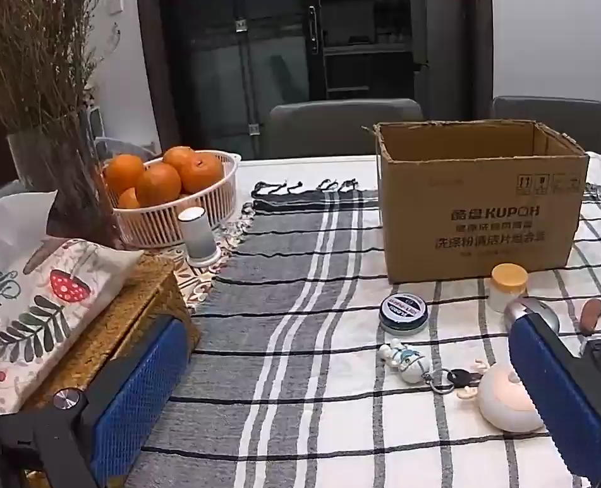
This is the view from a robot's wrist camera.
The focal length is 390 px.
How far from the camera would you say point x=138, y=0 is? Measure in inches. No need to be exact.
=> around 57 in
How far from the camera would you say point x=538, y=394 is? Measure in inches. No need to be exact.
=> around 3 in
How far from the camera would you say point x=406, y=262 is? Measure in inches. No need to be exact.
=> around 17 in
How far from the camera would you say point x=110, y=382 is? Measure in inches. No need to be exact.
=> around 3 in
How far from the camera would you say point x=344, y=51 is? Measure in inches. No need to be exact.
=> around 71 in
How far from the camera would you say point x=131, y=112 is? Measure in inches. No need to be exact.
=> around 69 in
